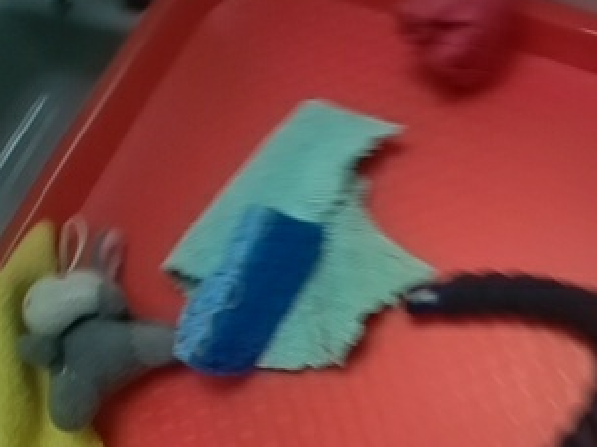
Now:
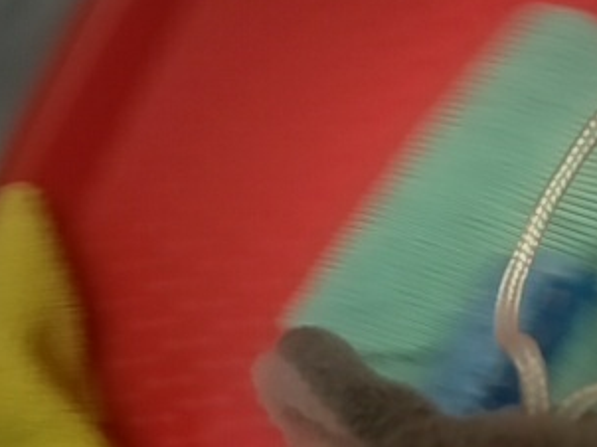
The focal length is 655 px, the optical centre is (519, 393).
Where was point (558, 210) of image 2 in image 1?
[303, 196]
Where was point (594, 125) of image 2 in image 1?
[327, 154]
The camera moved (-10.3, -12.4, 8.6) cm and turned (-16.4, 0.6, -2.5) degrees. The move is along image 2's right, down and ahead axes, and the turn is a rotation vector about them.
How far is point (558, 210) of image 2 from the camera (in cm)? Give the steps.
Same point in image 1: (303, 196)
Lens distortion: small
With the camera's turn undone = (303, 196) rotated by (16.4, -0.6, 2.5) degrees = (278, -47)
Parallax in x = 278 - 558 = -280 px
Pixels from centre = 278 - 519 = -241 px
Depth = (focal length × move right - pixels from centre × move ahead) / parallax = (655 × (-10.3) - (-241) × 8.6) / (-280) = (-6746.5 - (-2072.6)) / (-280) = -4673.9 / (-280) = 16.7 cm
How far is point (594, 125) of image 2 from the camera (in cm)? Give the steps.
Same point in image 1: (327, 154)
Lens distortion: small
With the camera's turn undone = (327, 154) rotated by (16.4, -0.6, 2.5) degrees = (303, -103)
Parallax in x = 303 - 594 = -291 px
Pixels from centre = 303 - 519 = -216 px
Depth = (focal length × move right - pixels from centre × move ahead) / parallax = (655 × (-10.3) - (-216) × 8.6) / (-291) = (-6746.5 - (-1857.6)) / (-291) = -4888.9 / (-291) = 16.8 cm
